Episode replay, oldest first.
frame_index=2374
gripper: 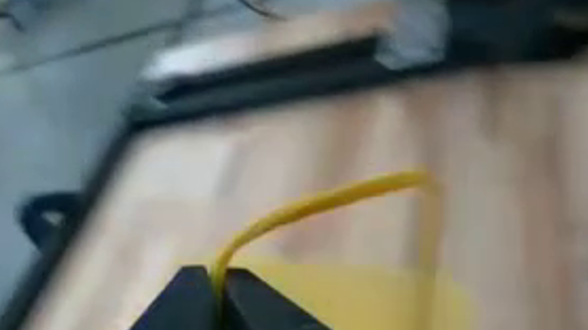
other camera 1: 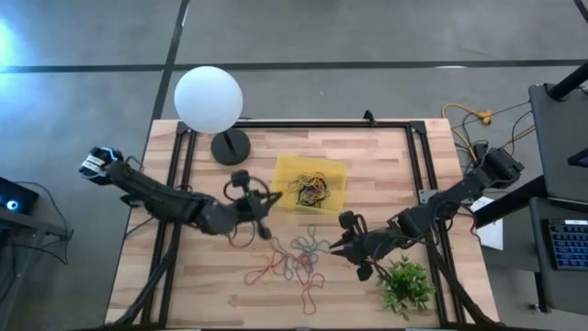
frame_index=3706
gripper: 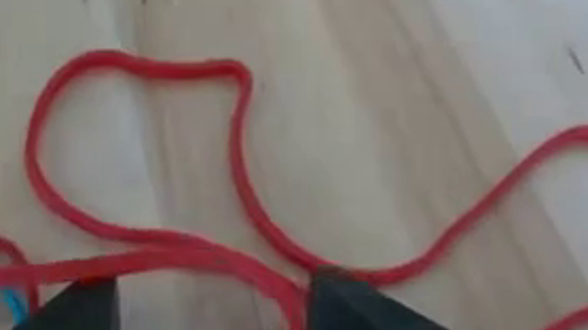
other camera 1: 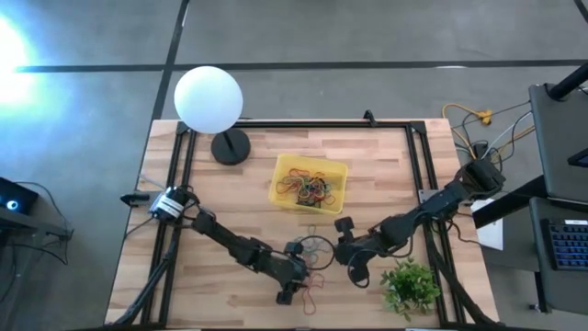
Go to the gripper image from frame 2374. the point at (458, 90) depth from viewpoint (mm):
613
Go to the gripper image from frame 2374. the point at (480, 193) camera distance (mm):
510
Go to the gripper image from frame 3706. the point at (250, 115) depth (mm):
132
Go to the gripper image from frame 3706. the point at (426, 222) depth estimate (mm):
131
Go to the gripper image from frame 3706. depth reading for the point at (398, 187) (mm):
134
